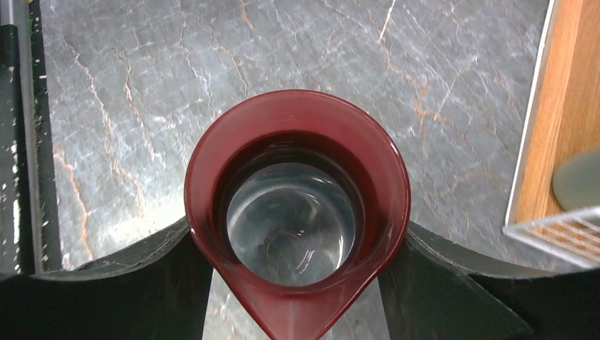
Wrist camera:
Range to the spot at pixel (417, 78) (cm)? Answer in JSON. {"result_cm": 27.1}
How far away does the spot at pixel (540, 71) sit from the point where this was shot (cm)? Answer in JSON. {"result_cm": 27.3}
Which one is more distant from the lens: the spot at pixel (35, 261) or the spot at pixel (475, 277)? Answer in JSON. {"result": "spot at pixel (35, 261)"}
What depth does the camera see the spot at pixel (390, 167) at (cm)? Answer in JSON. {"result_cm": 10.1}
